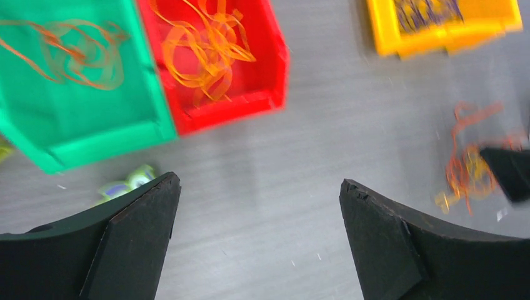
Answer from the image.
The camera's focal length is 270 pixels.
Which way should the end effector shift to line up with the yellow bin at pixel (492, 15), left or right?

right

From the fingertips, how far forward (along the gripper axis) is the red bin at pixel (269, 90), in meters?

0.16 metres

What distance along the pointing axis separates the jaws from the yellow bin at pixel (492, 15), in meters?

0.29 metres

